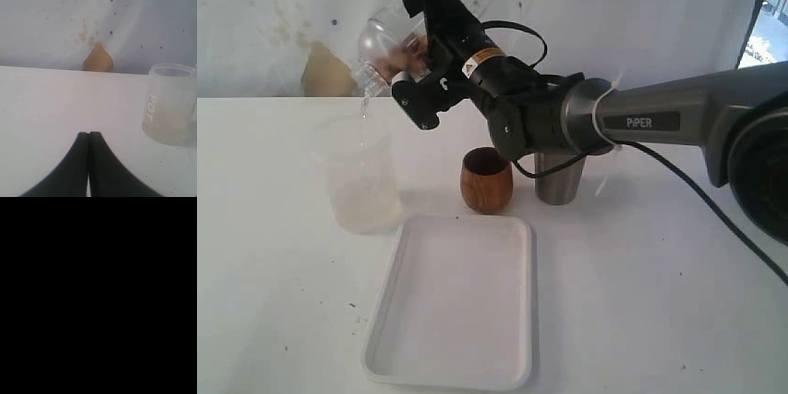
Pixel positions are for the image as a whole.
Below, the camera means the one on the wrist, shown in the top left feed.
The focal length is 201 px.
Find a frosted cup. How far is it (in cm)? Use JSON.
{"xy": [173, 107], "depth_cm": 35.7}
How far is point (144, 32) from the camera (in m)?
0.63
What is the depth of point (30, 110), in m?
0.46
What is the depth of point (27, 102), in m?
0.49
